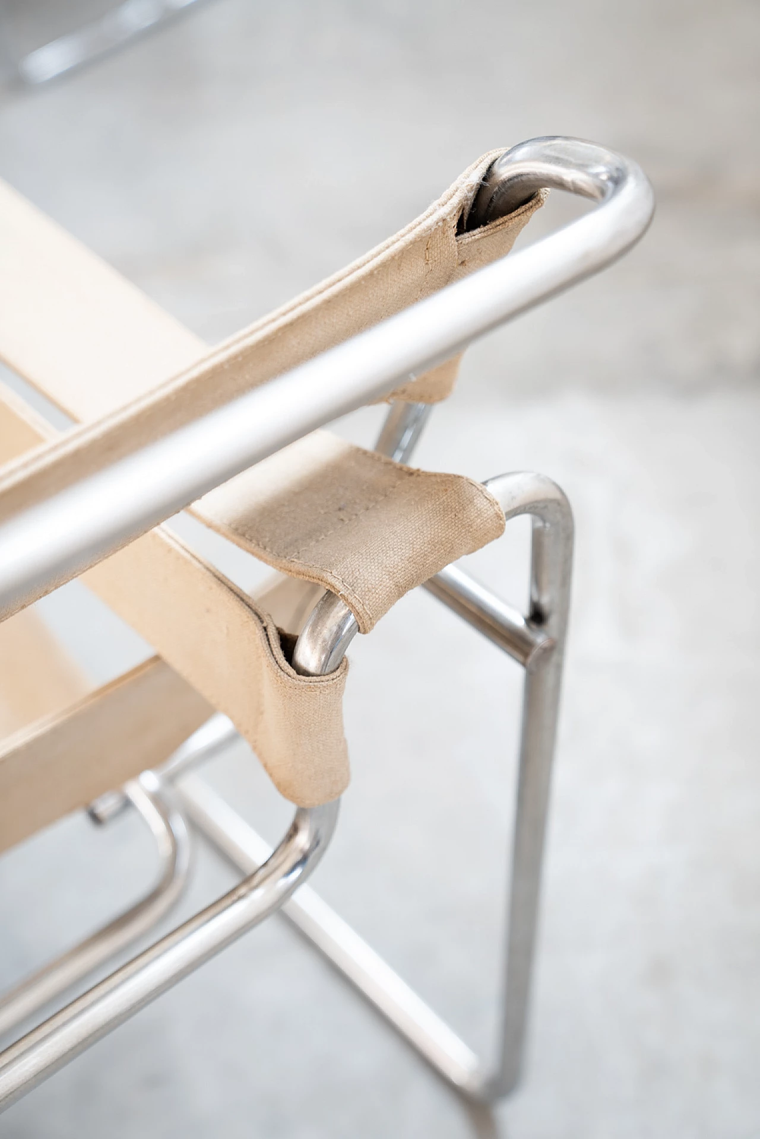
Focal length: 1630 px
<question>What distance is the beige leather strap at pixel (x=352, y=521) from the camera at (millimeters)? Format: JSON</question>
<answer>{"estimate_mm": 847}</answer>
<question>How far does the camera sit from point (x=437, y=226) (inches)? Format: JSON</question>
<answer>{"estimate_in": 29.9}</answer>
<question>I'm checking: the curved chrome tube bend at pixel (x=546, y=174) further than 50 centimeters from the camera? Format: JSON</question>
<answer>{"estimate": true}</answer>
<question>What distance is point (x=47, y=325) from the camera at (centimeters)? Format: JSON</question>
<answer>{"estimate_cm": 99.7}</answer>
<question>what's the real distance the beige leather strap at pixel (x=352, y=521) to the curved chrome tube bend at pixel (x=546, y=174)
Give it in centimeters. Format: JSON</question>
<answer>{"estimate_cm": 20.3}</answer>
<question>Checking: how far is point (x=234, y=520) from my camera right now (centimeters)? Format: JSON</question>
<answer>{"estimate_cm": 87.1}</answer>
